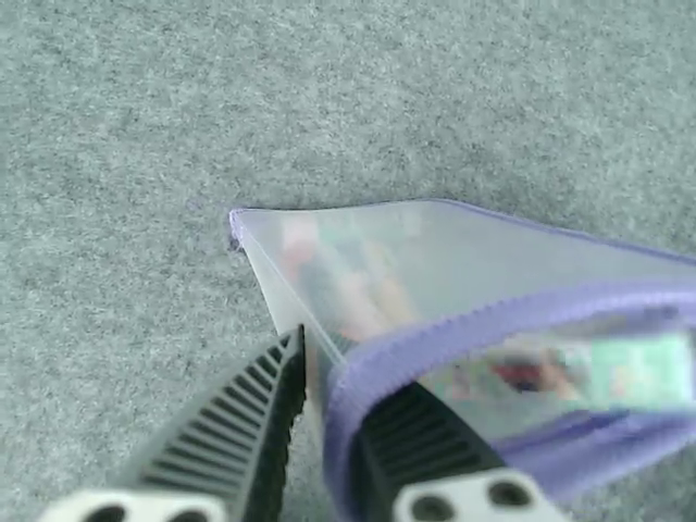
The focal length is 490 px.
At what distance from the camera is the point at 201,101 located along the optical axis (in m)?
0.290

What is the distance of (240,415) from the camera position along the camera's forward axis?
9.7cm

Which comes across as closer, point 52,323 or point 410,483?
point 410,483

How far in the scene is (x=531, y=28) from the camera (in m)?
0.339

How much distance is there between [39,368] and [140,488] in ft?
0.740

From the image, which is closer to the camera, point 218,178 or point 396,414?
point 396,414

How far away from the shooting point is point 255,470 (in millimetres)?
83

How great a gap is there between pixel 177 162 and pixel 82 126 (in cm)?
5.5

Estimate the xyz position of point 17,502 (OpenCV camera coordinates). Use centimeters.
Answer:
(-16.9, 12.4, 25.0)

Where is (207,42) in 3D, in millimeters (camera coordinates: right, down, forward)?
(-83, -130, 295)

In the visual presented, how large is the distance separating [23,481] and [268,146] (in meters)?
0.222

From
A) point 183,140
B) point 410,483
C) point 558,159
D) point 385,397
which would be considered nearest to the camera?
point 410,483

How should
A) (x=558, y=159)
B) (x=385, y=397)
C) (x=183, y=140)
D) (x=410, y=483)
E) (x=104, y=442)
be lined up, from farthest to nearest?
(x=558, y=159), (x=183, y=140), (x=104, y=442), (x=385, y=397), (x=410, y=483)

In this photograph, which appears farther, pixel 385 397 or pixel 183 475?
pixel 385 397

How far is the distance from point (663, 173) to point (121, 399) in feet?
1.246

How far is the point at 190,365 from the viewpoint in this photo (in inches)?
10.78

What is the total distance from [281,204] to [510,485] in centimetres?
23.6

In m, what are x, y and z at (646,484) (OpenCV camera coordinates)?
(0.196, 0.145, 0.320)

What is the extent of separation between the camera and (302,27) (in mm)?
307

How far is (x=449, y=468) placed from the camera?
83mm

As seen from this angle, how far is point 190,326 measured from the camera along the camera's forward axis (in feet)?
0.905

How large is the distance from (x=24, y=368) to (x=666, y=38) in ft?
1.547

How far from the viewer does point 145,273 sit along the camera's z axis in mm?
274
